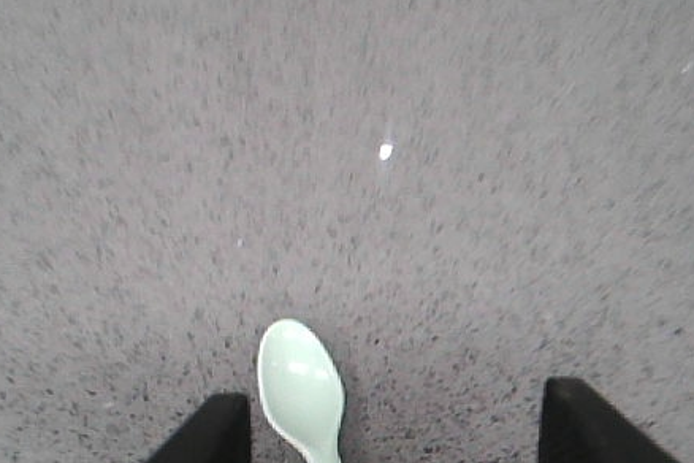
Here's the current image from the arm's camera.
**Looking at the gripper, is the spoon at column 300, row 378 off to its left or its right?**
left

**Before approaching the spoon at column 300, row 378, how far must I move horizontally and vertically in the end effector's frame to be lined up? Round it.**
left 3 cm, down 10 cm

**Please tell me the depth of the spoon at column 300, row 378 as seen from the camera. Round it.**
around 32 cm

